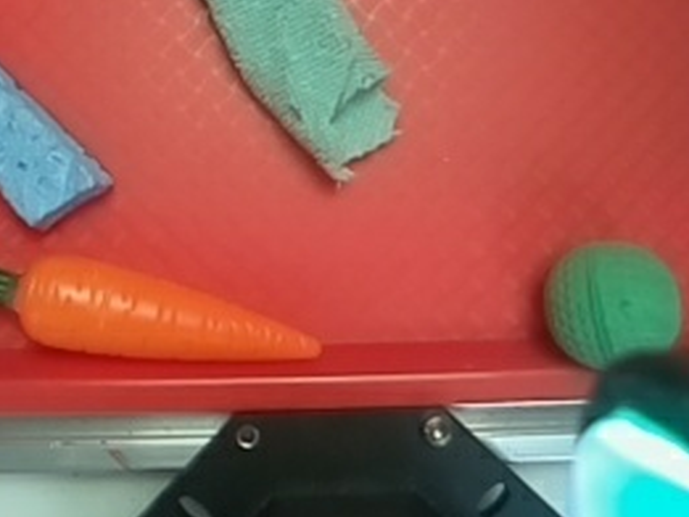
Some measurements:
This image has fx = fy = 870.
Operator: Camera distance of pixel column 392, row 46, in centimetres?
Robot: 29.7 cm.
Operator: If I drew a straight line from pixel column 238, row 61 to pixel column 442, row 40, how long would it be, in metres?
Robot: 0.072 m.
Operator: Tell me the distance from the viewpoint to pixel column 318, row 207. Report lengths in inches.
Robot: 11.6 in.
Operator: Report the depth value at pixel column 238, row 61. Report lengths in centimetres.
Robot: 27.8 cm.
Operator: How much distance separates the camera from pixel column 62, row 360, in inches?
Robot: 11.0 in.
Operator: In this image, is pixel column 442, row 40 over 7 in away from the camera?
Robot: Yep.
